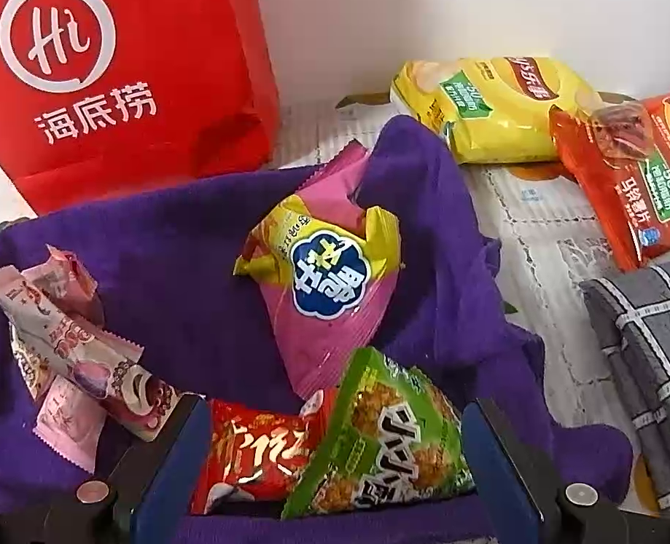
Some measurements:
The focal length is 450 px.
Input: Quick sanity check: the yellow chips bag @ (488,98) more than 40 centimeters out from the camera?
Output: no
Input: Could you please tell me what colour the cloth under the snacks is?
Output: The cloth is purple.
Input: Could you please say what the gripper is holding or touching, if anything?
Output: The gripper's fingers are open and it doesn't appear to be holding anything, though a green packet and a red packet lie between the fingers.
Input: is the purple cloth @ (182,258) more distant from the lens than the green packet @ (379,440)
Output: yes
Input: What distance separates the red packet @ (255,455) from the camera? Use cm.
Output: 17.1 centimeters
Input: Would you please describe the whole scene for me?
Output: Several colourful snack packets lie on a cloth, with a bag bearing a round "Hi" logo standing behind them at the upper left. More snack bags rest on a patterned surface to the upper right, next to a folded checked fabric. Two dark gripper fingers reach in from the bottom of the view.
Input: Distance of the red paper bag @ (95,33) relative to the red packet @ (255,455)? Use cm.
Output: 24.9 centimeters
